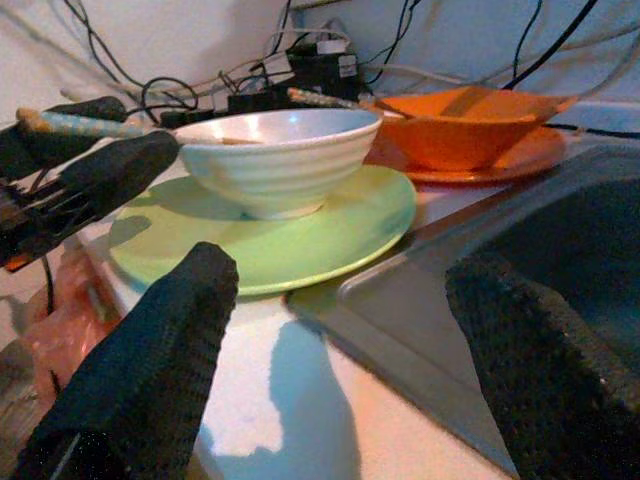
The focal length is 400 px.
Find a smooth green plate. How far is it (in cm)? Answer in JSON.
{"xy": [281, 255], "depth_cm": 23.8}
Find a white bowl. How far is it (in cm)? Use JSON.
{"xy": [281, 177], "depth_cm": 24.5}
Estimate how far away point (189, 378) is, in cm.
7.0
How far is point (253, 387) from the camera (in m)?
0.153
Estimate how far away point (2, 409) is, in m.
0.657
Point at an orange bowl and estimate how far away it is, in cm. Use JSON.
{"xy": [445, 137], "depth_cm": 32.2}
